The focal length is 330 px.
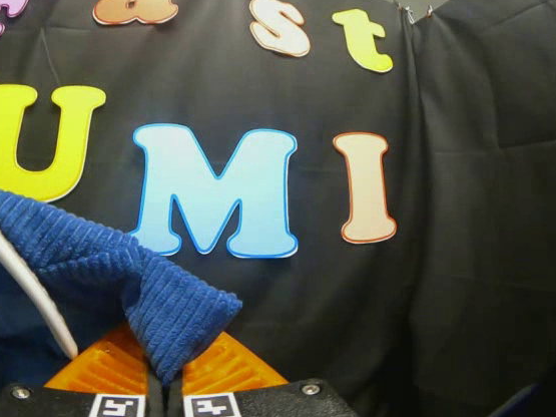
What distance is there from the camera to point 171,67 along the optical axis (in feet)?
2.35

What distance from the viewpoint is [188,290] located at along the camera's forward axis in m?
0.11

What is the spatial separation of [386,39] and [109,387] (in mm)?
1260

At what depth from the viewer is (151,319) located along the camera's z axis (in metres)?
0.10

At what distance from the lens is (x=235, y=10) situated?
77.9cm

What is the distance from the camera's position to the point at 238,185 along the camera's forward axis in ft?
2.32

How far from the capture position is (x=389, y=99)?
3.075ft

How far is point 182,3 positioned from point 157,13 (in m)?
0.09

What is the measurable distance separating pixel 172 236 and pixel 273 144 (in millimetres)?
333

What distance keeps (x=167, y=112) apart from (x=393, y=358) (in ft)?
3.16

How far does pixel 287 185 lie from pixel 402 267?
442mm

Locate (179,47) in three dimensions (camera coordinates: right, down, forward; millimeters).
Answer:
(-238, -489, 730)

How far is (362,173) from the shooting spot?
833 millimetres

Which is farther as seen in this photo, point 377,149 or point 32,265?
point 377,149

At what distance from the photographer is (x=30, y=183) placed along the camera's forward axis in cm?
59.6

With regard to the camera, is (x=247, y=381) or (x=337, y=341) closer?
(x=247, y=381)

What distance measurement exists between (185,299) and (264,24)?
0.98m

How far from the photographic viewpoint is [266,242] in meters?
0.72

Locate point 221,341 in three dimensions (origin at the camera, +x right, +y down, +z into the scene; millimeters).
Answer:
(-17, 57, 111)

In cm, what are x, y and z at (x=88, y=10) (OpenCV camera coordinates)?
(-49.4, -64.3, 62.6)

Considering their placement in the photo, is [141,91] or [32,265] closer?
[32,265]
